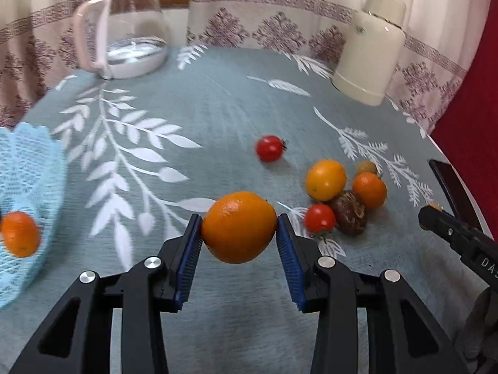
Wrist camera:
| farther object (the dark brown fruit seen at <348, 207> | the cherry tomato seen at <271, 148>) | the cherry tomato |
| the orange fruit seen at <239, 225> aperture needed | 39 mm |
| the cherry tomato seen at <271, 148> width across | 29 mm |
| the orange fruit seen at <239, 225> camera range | 105 mm |
